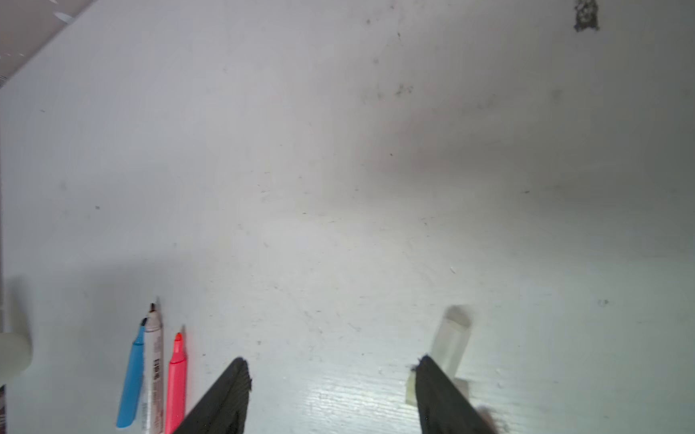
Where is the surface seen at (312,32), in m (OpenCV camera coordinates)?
(-0.028, -0.138, 0.214)

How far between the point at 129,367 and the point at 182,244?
0.140 metres

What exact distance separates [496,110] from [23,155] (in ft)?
2.203

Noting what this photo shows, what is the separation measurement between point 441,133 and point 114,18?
42.1 cm

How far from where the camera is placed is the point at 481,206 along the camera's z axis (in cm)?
16.8

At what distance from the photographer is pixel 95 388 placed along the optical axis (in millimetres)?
324

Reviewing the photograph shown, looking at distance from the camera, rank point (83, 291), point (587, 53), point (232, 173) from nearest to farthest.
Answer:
point (587, 53) < point (232, 173) < point (83, 291)

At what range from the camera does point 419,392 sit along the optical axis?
9.3 cm

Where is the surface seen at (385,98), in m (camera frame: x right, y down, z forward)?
(0.026, -0.077, 0.191)

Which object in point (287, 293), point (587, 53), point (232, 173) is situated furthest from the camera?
point (232, 173)

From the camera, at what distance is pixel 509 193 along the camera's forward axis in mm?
163

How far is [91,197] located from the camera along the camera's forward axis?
0.335 metres

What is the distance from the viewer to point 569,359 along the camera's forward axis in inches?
5.99

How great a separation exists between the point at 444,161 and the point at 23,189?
0.643 metres

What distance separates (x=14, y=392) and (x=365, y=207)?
665 mm

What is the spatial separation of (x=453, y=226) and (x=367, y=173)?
6.6 centimetres

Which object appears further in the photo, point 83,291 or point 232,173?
point 83,291

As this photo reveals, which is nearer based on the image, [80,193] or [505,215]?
[505,215]

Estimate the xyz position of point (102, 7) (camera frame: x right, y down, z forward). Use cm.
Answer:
(-32.0, -25.4, 33.2)

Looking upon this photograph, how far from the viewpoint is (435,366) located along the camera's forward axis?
0.289 feet

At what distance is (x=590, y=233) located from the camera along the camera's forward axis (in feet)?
0.491

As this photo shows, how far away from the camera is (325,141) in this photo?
20.8 centimetres

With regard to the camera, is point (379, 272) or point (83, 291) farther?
point (83, 291)
